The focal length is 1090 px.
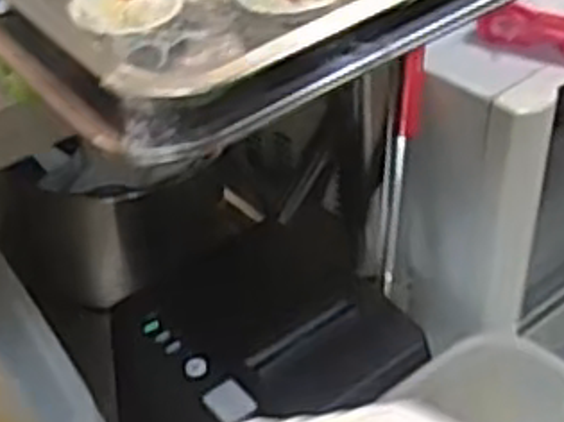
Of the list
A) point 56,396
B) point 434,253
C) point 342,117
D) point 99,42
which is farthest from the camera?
point 434,253

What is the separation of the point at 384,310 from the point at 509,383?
9.0 centimetres

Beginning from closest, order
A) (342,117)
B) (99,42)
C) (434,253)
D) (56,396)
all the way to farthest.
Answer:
(99,42) → (56,396) → (342,117) → (434,253)

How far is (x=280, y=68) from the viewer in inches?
19.50

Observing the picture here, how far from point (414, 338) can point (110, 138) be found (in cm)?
30.1

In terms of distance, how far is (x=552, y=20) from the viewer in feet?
2.653

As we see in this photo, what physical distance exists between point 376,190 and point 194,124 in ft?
1.160

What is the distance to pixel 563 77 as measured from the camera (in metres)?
0.806

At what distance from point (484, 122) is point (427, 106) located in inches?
1.89

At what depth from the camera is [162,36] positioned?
0.495 m

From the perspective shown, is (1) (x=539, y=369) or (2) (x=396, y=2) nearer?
(2) (x=396, y=2)

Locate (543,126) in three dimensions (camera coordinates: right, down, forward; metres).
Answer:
(0.190, -0.063, 0.806)

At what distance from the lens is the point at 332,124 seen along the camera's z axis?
2.698 ft

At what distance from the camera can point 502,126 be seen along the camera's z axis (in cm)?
76.9

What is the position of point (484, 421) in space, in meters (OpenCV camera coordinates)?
(0.131, 0.135, 0.735)

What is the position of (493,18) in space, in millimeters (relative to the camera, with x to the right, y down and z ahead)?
(157, -143, 811)

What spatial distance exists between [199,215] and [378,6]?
17.87 inches

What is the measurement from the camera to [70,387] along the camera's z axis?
0.686 m

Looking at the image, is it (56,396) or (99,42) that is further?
(56,396)

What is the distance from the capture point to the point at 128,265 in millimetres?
893

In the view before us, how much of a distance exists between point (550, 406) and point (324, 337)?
144 mm

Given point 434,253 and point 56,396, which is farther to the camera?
point 434,253

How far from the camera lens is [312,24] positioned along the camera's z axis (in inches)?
19.74
